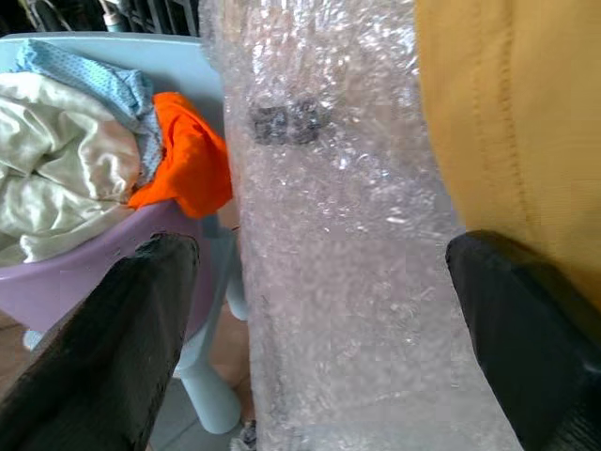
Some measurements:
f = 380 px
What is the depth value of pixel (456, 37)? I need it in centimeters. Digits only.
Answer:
8.4
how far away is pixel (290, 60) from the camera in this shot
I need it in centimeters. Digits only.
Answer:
14.0
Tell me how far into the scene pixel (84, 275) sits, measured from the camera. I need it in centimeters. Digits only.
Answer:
35.9
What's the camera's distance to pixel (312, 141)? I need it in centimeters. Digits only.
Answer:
14.2
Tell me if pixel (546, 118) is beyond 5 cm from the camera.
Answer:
Yes
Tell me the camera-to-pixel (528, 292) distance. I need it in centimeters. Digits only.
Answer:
6.8
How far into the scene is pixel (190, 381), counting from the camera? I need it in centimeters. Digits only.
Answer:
61.7
